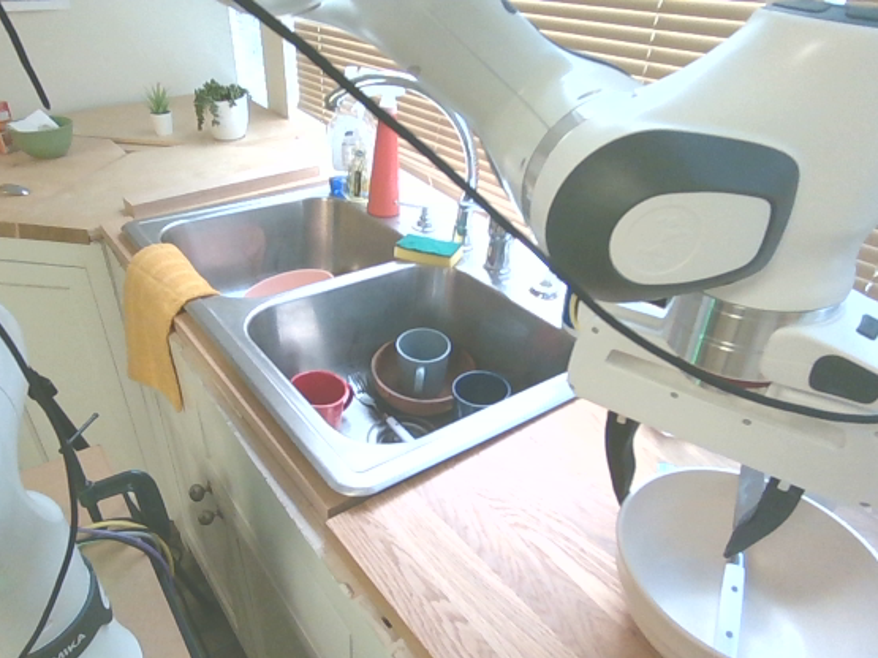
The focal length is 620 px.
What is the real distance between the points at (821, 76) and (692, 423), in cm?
21.5
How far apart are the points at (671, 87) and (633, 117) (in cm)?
2.4
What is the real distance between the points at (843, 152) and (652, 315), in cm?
14.8
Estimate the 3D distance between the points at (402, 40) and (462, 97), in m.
0.048
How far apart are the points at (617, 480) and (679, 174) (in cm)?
28.4
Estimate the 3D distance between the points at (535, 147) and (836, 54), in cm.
12.3
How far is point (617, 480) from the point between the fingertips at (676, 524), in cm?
5.5
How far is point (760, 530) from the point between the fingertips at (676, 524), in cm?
6.8
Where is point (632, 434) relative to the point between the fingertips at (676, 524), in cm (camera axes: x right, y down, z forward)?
-4.5, -7.2, -2.7
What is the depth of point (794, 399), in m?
0.342
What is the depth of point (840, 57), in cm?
25.2
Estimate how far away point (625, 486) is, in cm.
48.3
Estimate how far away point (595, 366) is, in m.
0.437
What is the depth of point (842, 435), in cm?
34.7
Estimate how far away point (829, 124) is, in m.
0.263
